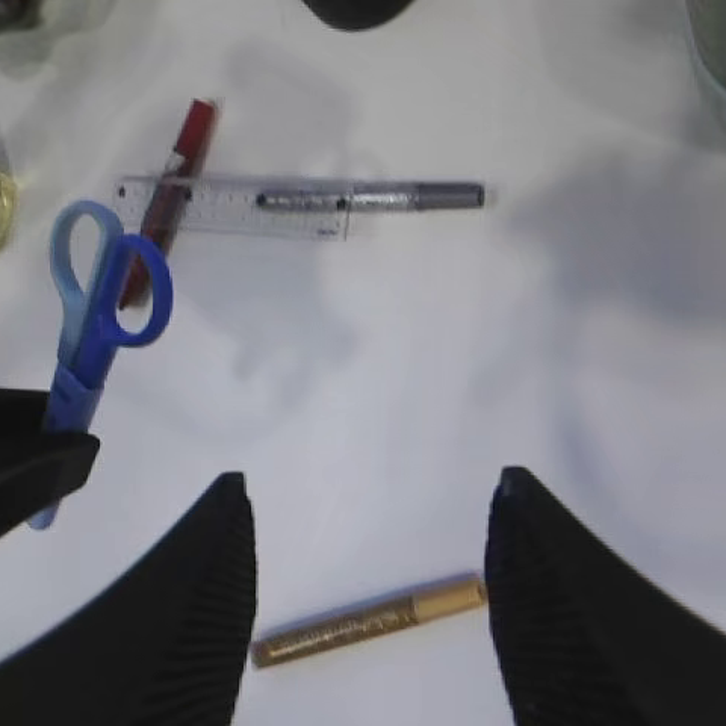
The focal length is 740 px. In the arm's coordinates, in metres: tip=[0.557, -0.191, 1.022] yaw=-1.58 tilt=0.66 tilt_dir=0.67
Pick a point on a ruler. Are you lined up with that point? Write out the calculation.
Ruler: at (224, 203)
Where the gripper would land, going straight down: (586, 424)
Error right in the picture ≈ -0.196 m
Error up in the picture ≈ 0.122 m
Picture right, in the arm's axes = (cos(yaw), sin(yaw)) = (cos(-1.58), sin(-1.58)) = (-0.009, -1.000)
Picture up, in the arm's axes = (-sin(yaw), cos(yaw)) = (1.000, -0.009)
Move = error right × picture right + error up × picture up = -0.196 × (-0.009, -1.000) + 0.122 × (1.000, -0.009) = (0.124, 0.195) m
Goal = tip + move = (0.557, -0.191) + (0.124, 0.195) = (0.681, 0.004) m
Length of the move = √(0.124² + 0.195²) = 0.231 m
Lined up (within 0.02 m)? 0.231 ≥ 0.02, so no
